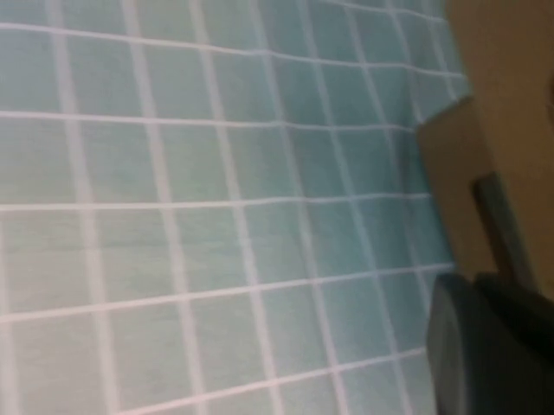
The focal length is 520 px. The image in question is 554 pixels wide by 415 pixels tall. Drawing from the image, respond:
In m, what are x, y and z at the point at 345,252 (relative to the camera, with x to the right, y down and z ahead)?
(0.047, 0.025, 0.326)

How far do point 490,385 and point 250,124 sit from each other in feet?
0.880

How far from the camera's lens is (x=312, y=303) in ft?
1.000

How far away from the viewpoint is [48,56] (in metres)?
0.275

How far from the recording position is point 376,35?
0.400m

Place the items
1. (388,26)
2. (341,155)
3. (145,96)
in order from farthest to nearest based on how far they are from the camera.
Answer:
1. (388,26)
2. (341,155)
3. (145,96)

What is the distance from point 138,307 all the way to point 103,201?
0.057m

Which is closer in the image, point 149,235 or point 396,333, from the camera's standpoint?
point 149,235

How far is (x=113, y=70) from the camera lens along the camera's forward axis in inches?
11.42

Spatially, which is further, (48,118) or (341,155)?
(341,155)

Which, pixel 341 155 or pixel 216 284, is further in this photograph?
pixel 341 155

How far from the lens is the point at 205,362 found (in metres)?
0.265

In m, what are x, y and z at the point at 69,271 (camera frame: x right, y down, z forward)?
(-0.095, 0.027, 0.248)

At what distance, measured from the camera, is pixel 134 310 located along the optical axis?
0.842 ft

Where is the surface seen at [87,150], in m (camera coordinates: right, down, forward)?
(-0.093, -0.032, 0.270)

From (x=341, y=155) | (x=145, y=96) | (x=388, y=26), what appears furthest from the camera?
(x=388, y=26)

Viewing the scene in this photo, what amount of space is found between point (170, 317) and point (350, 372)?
0.112 metres

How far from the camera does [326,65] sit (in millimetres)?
367

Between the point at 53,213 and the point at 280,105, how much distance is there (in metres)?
0.156

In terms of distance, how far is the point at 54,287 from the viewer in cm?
24.3

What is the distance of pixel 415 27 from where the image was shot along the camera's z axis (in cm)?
42.5

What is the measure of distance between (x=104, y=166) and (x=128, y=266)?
5.4 centimetres

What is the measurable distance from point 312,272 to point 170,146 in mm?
110
